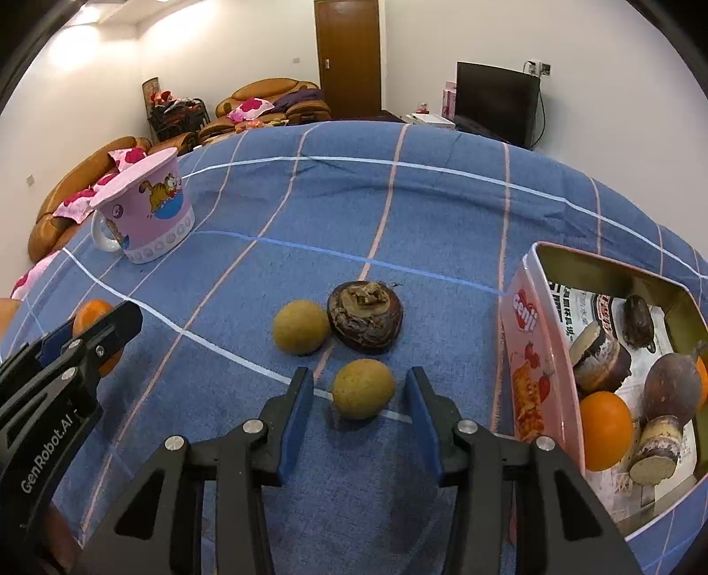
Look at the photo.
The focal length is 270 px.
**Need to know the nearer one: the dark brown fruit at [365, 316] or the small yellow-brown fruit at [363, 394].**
The small yellow-brown fruit, it seems.

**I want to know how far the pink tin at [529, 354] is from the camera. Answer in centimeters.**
About 11 centimeters.

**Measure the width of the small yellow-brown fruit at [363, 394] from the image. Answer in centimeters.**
Just about 3 centimeters.

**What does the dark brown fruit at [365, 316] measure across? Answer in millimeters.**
I'd put it at 37 millimeters.

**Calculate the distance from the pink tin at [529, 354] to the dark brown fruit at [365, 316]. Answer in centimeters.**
8 centimeters or so.

